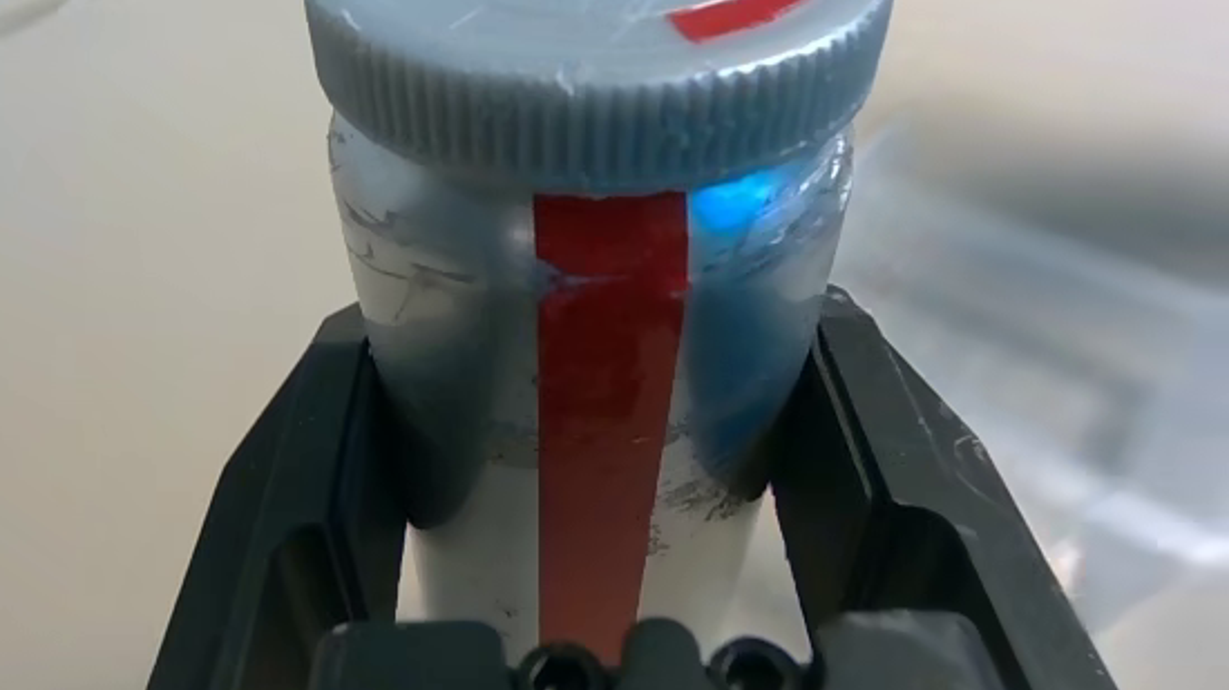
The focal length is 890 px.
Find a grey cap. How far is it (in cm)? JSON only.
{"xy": [582, 21], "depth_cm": 6.4}
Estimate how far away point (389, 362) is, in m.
0.088
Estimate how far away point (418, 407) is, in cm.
8.7
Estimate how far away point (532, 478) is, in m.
0.085
